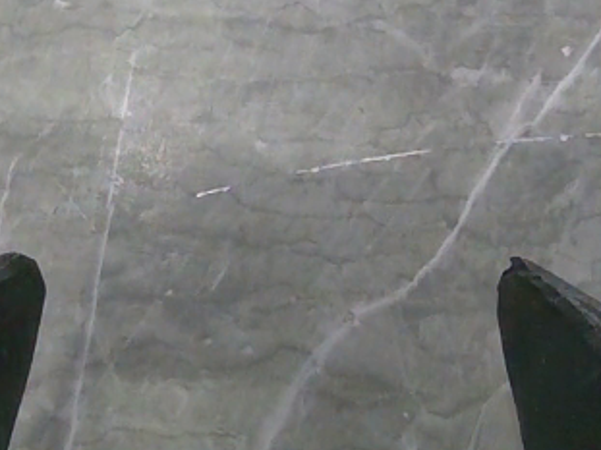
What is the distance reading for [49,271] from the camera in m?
0.176

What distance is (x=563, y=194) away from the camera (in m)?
0.180

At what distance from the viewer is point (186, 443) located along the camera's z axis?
168 millimetres

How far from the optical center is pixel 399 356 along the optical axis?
0.172 meters

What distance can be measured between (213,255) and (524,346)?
7.0 cm

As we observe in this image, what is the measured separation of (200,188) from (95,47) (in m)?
0.042

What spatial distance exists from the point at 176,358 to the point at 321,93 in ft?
0.215

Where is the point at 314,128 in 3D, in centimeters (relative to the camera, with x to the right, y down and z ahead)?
(0.3, -2.2, 18.4)

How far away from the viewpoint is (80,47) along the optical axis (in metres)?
0.188

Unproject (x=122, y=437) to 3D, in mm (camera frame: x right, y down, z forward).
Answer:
(-35, 42, 168)

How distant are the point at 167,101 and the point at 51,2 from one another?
3.8 cm

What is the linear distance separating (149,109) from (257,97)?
24 mm

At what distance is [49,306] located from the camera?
174 mm

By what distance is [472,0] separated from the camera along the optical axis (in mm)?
192

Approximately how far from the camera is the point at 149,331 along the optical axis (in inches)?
6.81

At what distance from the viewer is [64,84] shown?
186mm

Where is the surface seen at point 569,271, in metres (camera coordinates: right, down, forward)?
(0.056, 0.010, 0.176)

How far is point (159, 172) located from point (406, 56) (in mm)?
61
